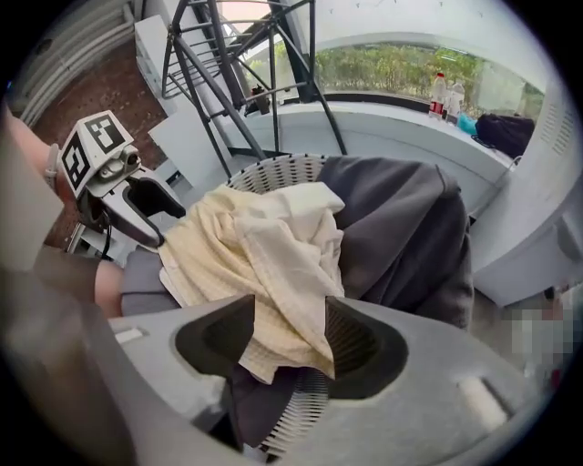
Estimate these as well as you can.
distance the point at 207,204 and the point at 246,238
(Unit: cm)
11.5 cm
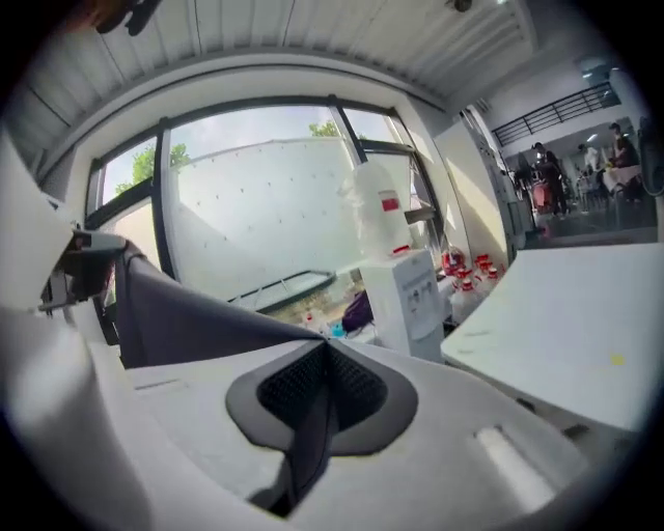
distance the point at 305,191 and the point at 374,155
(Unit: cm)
90.1 cm
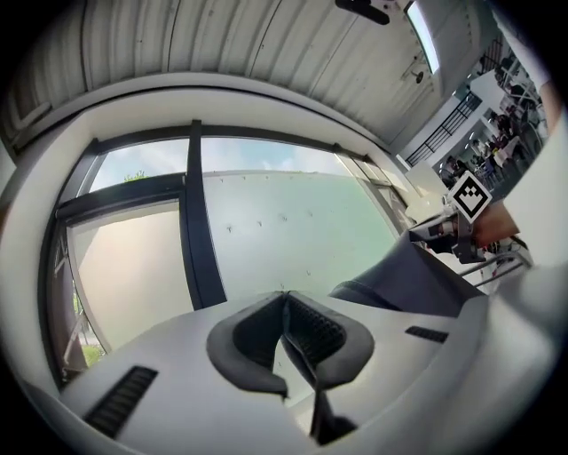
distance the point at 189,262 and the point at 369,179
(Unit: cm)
177.9 cm
